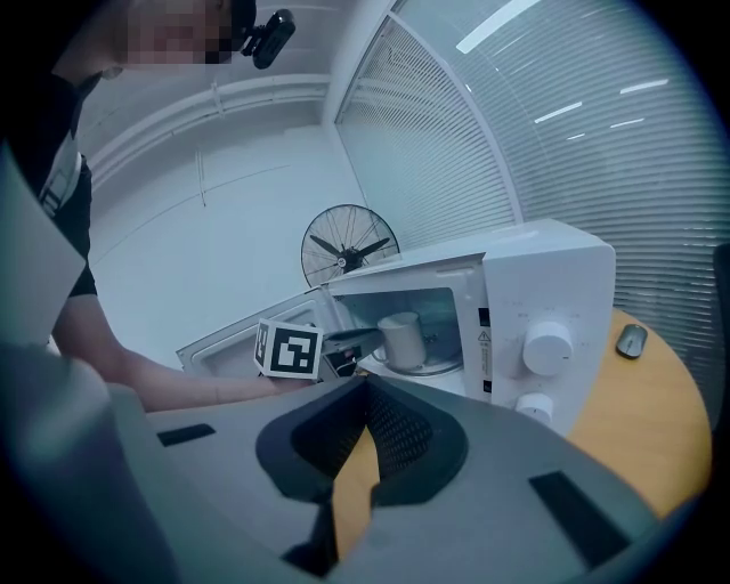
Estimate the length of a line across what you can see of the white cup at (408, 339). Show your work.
Real size ≈ 7.0 cm
Opposite edges: (385, 346), (422, 336)
Size in pixels = sqrt((422 - 385)^2 + (346 - 336)^2) = 38 px
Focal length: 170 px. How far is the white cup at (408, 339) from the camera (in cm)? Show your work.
Distance = focal length * real size / size in pixels = 170 * 7.0 / 38 = 31.3 cm
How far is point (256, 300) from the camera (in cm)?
133.6
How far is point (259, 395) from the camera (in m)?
0.179
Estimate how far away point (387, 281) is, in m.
0.245
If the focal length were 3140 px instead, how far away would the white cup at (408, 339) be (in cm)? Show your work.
Distance = focal length * real size / size in pixels = 3140 * 7.0 / 38 = 578.4 cm
